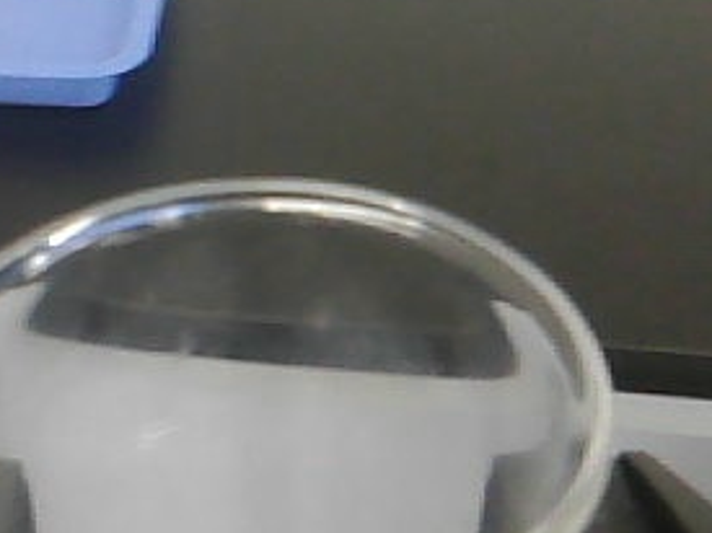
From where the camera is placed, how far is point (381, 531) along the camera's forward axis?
11.9 centimetres

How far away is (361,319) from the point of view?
0.411 ft

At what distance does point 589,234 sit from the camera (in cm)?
59.8

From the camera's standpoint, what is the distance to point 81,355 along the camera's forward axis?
0.118m

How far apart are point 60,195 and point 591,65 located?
0.322 m

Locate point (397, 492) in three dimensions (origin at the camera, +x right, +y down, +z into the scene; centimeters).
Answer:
(0.4, 2.1, 11.9)

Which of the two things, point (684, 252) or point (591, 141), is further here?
point (591, 141)

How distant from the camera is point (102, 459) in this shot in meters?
0.116

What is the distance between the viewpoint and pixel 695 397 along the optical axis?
0.541 meters

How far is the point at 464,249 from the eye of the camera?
12.1 centimetres

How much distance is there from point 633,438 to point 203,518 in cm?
46.5

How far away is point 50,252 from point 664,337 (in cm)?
44.7

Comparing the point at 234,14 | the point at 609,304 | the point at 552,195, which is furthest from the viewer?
the point at 234,14

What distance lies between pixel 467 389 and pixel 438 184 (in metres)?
0.509

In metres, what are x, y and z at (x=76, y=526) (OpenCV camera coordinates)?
(-0.025, 0.023, 0.112)

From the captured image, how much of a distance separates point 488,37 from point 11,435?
26.92 inches

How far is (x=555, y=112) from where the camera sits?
0.692 meters

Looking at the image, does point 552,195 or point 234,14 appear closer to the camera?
point 552,195

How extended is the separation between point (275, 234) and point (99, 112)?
0.554m

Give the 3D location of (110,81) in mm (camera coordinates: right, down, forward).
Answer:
(-126, -95, 646)

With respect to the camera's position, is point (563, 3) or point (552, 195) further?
point (563, 3)

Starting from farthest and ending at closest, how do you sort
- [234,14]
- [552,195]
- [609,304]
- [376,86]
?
[234,14] → [376,86] → [552,195] → [609,304]

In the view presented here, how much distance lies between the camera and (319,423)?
0.122 meters
